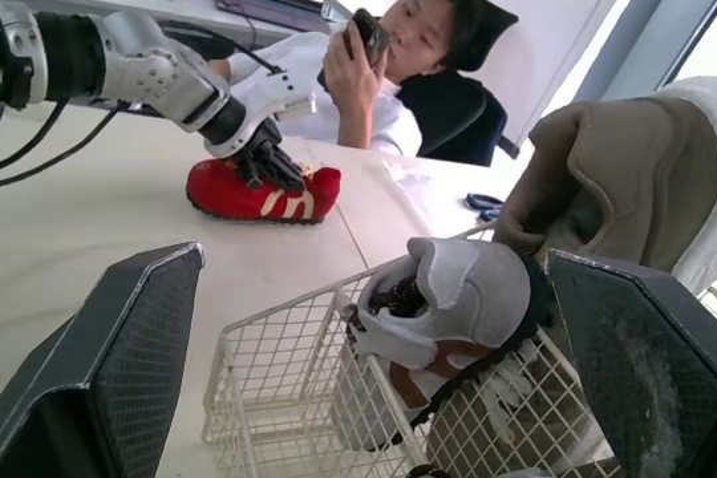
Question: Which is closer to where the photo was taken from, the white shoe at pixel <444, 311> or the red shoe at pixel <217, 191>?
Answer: It looks like the white shoe is nearer.

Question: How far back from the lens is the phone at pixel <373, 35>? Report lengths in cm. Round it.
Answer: 82 centimeters, roughly.

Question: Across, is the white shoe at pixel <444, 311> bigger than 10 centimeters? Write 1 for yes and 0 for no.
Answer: 0

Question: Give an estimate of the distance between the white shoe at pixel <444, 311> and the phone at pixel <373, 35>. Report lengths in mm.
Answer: Close to 689 millimeters.

